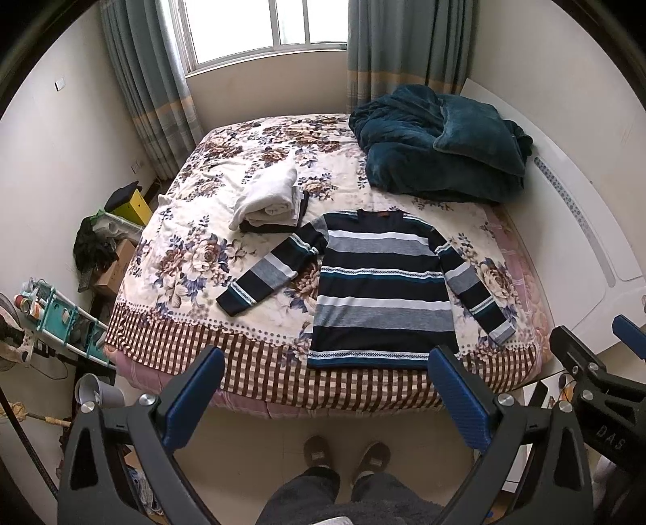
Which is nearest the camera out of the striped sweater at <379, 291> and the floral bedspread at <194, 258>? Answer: the striped sweater
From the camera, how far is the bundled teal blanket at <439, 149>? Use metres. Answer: around 0.844 m
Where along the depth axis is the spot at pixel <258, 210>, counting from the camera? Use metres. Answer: around 0.879 m
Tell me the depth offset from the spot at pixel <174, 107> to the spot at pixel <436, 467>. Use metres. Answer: around -0.612 m
